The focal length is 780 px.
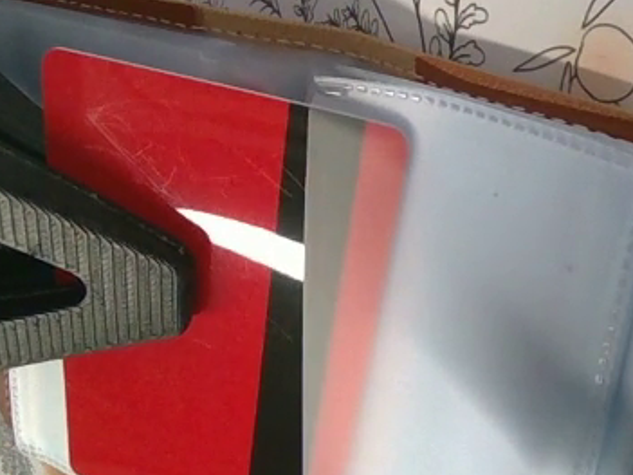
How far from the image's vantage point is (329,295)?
0.399 ft

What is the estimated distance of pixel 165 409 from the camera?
0.140m

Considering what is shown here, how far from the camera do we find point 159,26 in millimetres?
135

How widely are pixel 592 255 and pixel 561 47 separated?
2.6 centimetres

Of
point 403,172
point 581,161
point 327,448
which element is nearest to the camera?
point 581,161

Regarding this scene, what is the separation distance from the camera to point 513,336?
9.7cm

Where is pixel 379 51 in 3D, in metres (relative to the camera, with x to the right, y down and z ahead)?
(0.010, -0.028, 0.117)

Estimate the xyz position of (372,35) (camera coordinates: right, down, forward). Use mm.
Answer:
(9, -31, 120)

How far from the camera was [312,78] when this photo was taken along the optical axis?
11.8 centimetres

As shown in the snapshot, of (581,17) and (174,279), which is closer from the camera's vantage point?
(581,17)

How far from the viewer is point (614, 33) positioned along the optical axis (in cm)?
8.7

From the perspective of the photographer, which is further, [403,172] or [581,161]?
[403,172]

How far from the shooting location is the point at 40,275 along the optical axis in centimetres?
13.9

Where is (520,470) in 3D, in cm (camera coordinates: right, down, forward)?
(2.7, 3.1, 10.0)

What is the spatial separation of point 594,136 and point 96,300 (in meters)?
0.080

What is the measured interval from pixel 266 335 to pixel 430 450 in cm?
3.3

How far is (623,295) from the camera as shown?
84 millimetres

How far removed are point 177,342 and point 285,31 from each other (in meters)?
0.054

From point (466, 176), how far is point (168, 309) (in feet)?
0.174

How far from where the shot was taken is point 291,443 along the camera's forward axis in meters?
0.135

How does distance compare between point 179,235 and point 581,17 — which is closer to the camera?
point 581,17

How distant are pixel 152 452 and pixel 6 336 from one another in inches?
1.30

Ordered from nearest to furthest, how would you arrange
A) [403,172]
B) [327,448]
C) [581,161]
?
1. [581,161]
2. [403,172]
3. [327,448]
